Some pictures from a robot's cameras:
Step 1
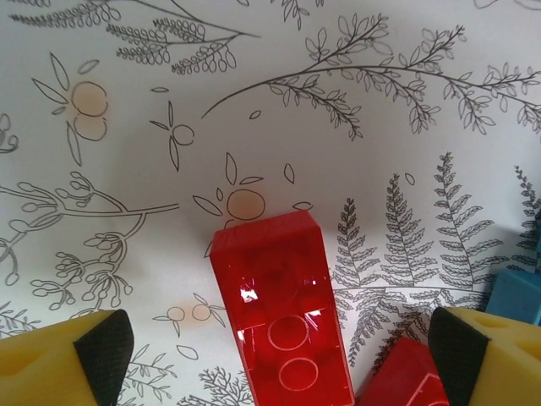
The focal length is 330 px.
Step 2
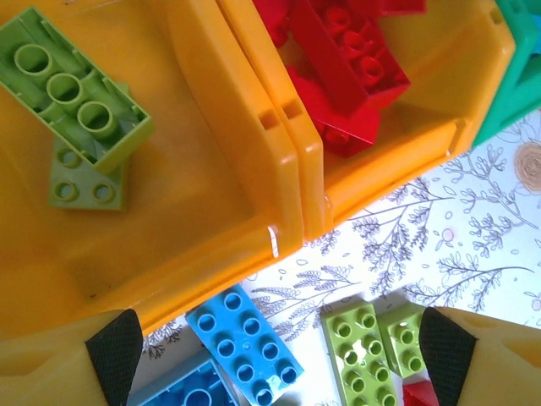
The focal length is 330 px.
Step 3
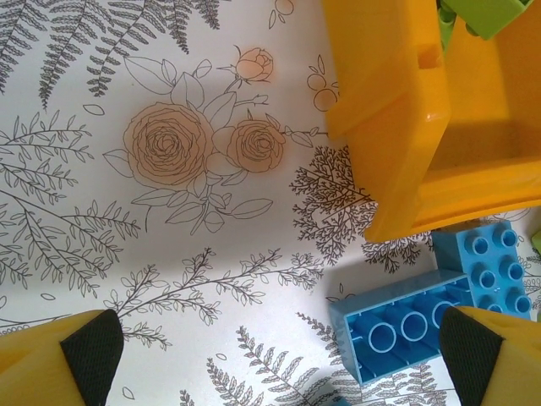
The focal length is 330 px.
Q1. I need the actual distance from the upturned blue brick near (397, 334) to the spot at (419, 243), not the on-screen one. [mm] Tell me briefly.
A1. Looks like 49 mm.

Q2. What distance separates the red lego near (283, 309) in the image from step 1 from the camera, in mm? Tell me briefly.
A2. Its depth is about 98 mm.

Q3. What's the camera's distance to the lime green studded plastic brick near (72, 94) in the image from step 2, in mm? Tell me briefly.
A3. Around 137 mm.

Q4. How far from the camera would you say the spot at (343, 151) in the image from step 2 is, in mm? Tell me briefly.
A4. Depth: 198 mm.

